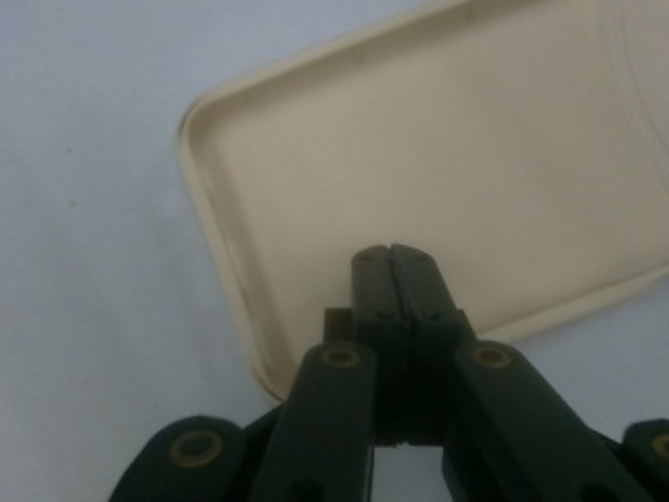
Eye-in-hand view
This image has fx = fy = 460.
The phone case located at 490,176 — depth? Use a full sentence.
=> From where the picture was taken, the phone case located at 490,176 is about 11.5 cm away.
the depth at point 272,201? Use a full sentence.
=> The distance from the camera to point 272,201 is 11.9 cm.
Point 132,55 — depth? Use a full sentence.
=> In this image, the depth of point 132,55 is roughly 12.6 cm.
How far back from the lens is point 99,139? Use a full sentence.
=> Seen from the camera, point 99,139 lies at a depth of 12.5 cm.
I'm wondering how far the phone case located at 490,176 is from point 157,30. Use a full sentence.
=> The vector from point 157,30 to the phone case located at 490,176 has a length of 9.9 cm.
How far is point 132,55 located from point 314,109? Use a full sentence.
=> The 3D distance between point 132,55 and point 314,109 comes to 5.3 cm.
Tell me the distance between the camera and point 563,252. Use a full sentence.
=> As far as I can tell, point 563,252 is 11.3 cm from the camera.
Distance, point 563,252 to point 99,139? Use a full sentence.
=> Going straight from point 563,252 to point 99,139 covers 12.6 cm.
